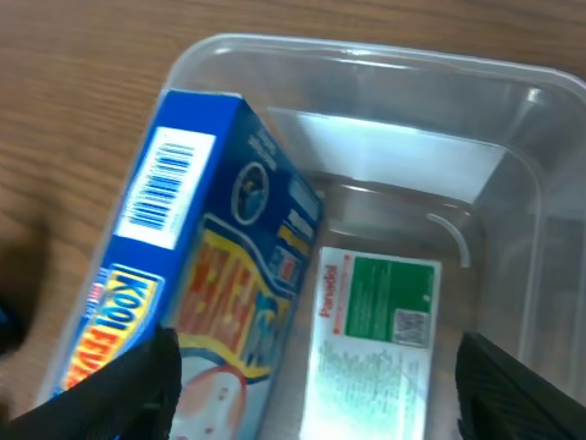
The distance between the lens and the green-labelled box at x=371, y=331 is one hundred sixty-two millimetres.
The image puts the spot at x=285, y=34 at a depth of two hundred forty-five millimetres.
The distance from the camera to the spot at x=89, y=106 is two hundred sixty-six millimetres.
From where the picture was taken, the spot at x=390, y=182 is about one hundred ninety-five millimetres away.
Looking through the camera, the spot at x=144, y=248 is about one hundred six millimetres away.
